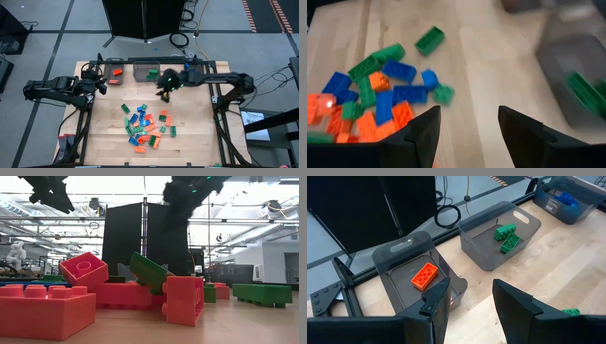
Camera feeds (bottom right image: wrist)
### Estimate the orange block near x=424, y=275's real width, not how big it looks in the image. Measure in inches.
1.5in

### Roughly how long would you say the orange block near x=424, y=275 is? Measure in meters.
0.069m

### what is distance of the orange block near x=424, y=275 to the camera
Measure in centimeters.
36.9cm

